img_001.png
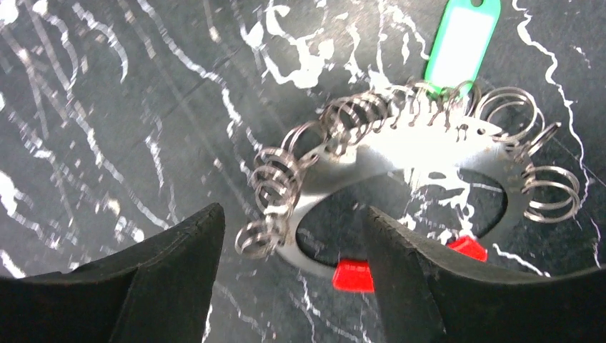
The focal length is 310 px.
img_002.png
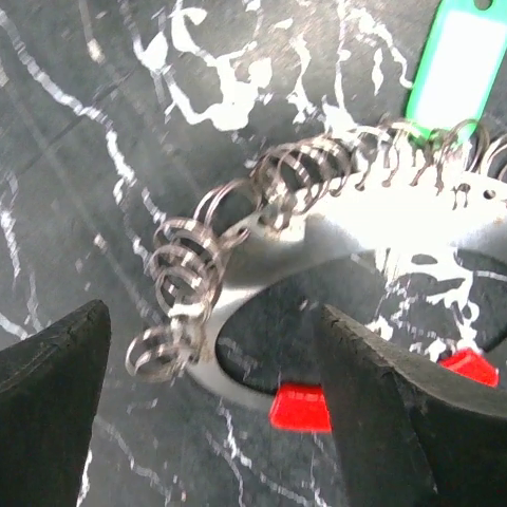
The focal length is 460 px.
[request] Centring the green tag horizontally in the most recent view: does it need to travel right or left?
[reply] Left
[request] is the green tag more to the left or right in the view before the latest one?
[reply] Right
